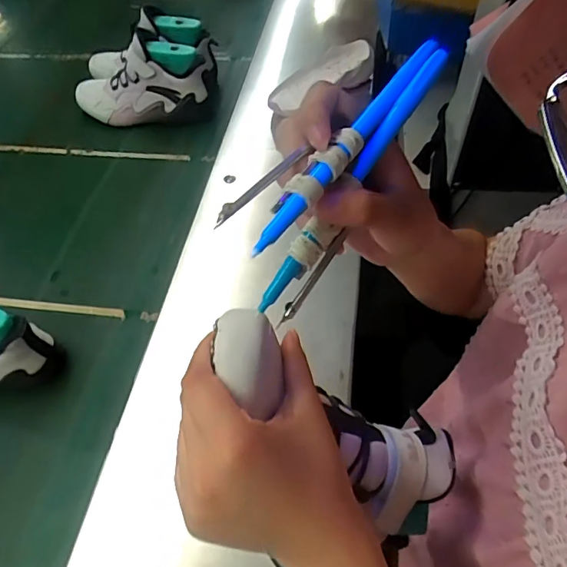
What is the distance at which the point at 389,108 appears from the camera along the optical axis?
0.791 ft

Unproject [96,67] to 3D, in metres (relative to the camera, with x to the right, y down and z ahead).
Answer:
(-0.339, -0.391, 0.828)

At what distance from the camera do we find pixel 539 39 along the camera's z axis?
1.570 ft

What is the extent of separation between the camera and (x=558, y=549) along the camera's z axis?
25.4 centimetres

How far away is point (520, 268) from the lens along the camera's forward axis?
14.87 inches

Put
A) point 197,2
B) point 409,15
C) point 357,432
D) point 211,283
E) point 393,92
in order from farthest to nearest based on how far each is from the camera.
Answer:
point 197,2
point 409,15
point 211,283
point 357,432
point 393,92

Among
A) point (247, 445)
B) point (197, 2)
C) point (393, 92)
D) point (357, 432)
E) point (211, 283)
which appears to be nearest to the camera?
point (247, 445)

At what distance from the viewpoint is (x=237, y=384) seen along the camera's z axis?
228mm

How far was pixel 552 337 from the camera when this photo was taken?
0.32 meters

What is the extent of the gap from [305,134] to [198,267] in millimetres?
400

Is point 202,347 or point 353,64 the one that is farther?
point 353,64

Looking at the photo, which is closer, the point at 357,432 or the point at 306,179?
the point at 306,179

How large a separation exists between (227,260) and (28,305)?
264mm

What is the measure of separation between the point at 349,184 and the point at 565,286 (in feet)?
0.60

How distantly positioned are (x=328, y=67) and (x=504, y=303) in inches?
23.05

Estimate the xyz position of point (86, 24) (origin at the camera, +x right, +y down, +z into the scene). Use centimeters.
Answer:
(-51.3, -67.5, 118.9)

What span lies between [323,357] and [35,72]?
0.87 metres

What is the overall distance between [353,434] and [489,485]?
122mm

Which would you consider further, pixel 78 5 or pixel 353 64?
pixel 78 5

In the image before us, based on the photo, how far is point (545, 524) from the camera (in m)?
0.27

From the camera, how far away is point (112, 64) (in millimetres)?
808

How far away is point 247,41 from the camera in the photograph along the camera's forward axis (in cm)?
113.0

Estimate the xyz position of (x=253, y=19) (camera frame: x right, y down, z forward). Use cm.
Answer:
(-7.2, -64.5, 111.7)
